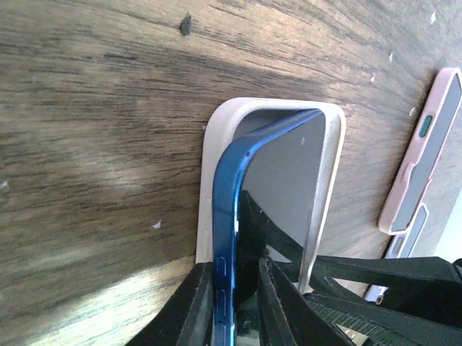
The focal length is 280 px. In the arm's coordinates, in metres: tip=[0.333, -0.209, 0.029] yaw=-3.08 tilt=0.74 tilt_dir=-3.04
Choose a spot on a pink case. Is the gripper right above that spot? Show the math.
Pink case: pixel (445, 77)
Going straight down, the gripper lands at: (235, 278)
Offset right in the image ≈ 0.242 m
Offset up in the image ≈ 0.050 m
Image right, in the arm's axes = (cos(yaw), sin(yaw)) = (cos(-3.08), sin(-3.08)) = (-0.998, -0.062)
Image up, in the arm's axes = (-sin(yaw), cos(yaw)) = (0.062, -0.998)
Move = offset right × image right + offset up × image up = 0.242 × (-0.998, -0.062) + 0.050 × (0.062, -0.998) = (-0.238, -0.065) m
Goal = tip + move = (0.333, -0.209) + (-0.238, -0.065) = (0.095, -0.274) m
Distance to move = √((-0.238)² + (-0.065)²) = 0.247 m
Lined up (within 0.02 m)? 0.247 ≥ 0.02, so no
